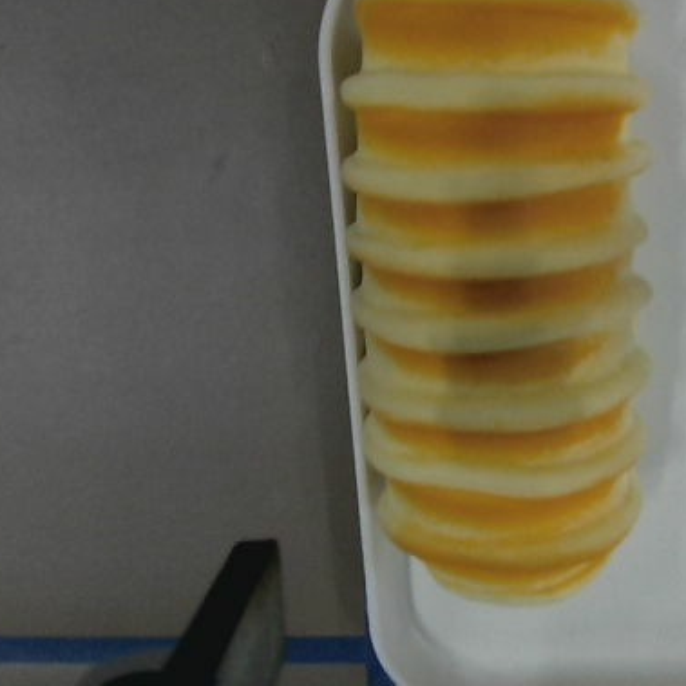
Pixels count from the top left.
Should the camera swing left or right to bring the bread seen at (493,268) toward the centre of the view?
Right.

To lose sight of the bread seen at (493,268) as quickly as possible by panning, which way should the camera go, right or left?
Left.

